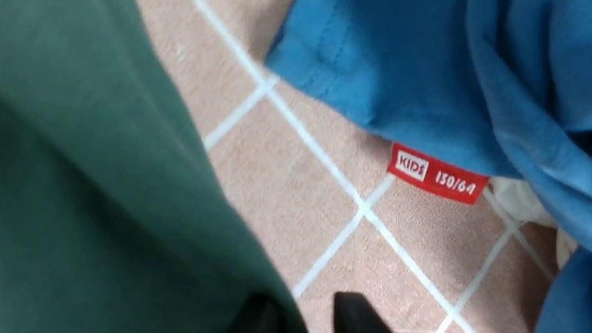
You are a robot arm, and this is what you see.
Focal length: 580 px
Point column 533, row 284 closer than 0.076 meters to the lens?
Answer: no
what is distance of point column 105, row 131 to the camera
I need it in metres.
Answer: 0.129 meters
Tell me the distance from the camera to point column 440, row 191. I need it in metres.
Answer: 0.166 meters
Checking: how far is point column 388, row 212 from my camera right now in metres?
Answer: 0.167 meters
point column 173, row 257 further from lens than point column 416, row 218
Answer: no
What distance is point column 353, row 165 from the camera at in metres?
Answer: 0.163 meters
I need the actual distance from point column 388, row 212 to point column 533, row 284, not the on-screen one. I need it in metres.
Answer: 0.062 meters
